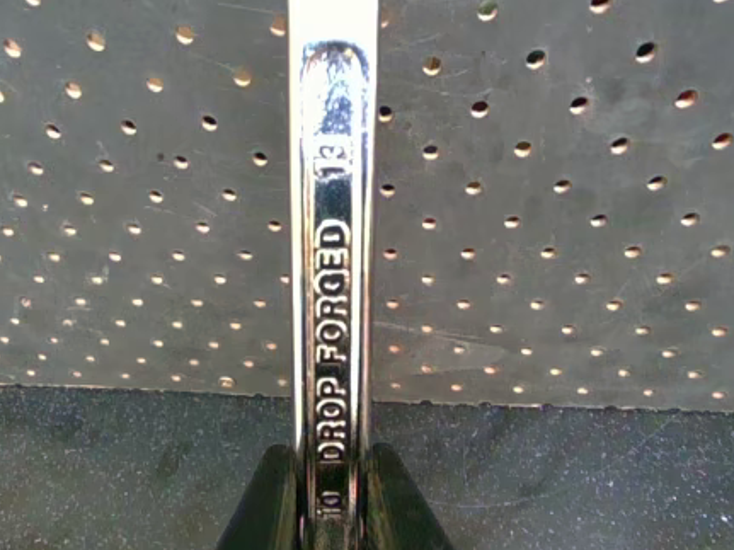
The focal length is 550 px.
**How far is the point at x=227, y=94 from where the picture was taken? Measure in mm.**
roughly 156 mm

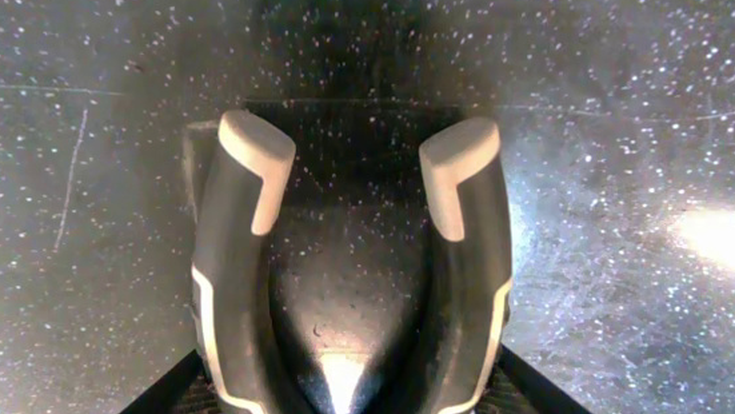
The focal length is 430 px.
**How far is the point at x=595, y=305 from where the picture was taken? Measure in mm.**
roughly 98 mm

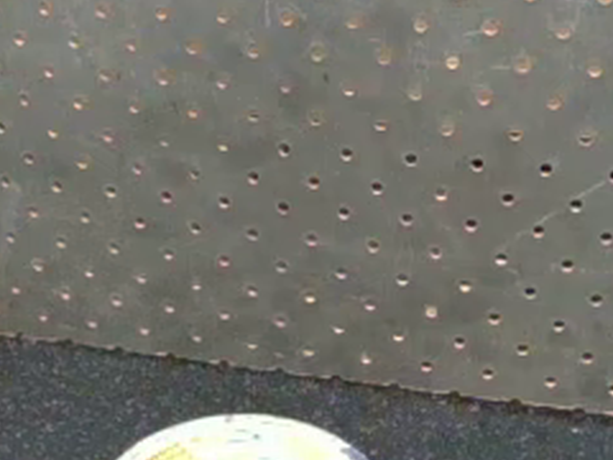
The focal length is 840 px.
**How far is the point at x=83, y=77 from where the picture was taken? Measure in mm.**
roughly 355 mm

